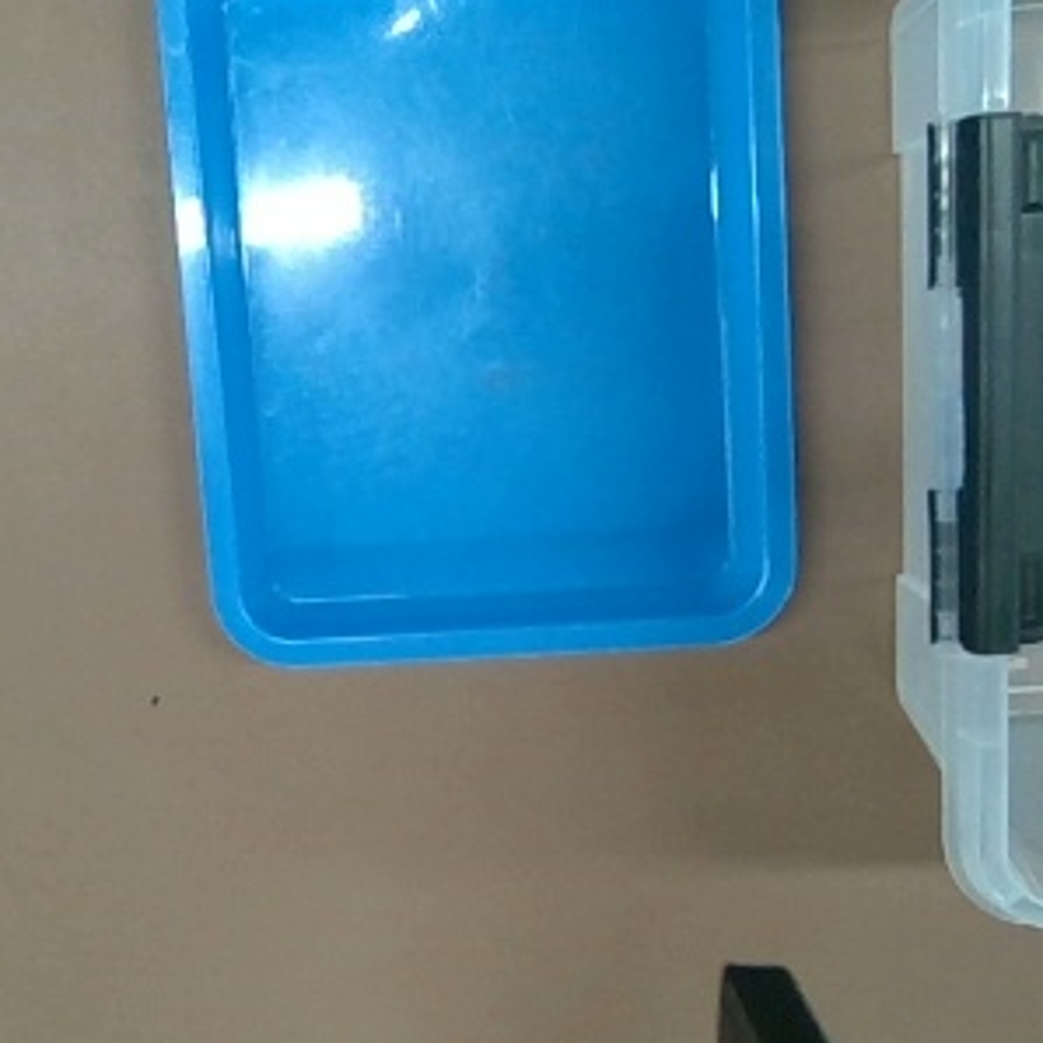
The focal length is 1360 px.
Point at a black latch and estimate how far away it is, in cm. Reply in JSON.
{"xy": [995, 229], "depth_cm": 43.4}
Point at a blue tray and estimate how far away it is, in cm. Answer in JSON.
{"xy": [474, 117], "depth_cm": 61.0}
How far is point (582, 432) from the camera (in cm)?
63.1
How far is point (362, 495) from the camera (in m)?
0.643
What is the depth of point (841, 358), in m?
0.617
